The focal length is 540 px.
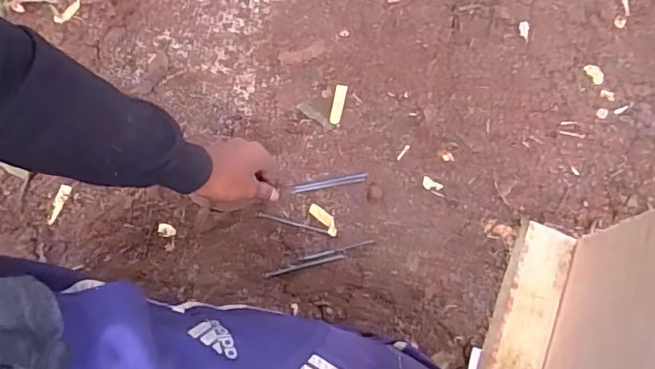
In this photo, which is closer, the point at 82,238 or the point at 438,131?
the point at 82,238

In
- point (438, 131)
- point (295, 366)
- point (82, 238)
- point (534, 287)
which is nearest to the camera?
point (295, 366)

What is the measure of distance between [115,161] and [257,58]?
0.36 metres

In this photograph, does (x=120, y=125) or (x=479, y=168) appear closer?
(x=120, y=125)

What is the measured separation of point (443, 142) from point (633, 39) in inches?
13.26

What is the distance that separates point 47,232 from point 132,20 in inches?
13.28

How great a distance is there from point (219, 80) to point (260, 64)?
2.47 inches

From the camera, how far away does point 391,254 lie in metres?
0.68

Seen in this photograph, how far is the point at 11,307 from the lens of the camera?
36.2 cm

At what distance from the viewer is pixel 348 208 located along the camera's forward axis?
703mm

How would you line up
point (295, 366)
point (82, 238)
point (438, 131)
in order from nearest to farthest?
point (295, 366) → point (82, 238) → point (438, 131)

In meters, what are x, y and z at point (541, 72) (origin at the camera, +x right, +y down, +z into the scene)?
(0.308, -0.161, 0.776)

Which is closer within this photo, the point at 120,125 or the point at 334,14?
the point at 120,125

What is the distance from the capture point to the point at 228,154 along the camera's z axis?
61.9 cm

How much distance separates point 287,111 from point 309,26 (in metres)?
0.14

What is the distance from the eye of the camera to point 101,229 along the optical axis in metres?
0.68

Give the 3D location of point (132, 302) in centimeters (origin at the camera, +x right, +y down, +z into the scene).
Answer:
(-14.4, 8.7, 39.9)

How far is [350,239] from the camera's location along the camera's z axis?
0.69 meters

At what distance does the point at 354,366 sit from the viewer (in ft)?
1.49

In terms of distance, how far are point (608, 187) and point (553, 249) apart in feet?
0.57

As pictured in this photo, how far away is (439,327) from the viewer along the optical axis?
0.66 m

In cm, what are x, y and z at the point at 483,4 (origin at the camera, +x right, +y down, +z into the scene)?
(23.4, -27.0, 80.6)

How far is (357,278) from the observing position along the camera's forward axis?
0.67 m
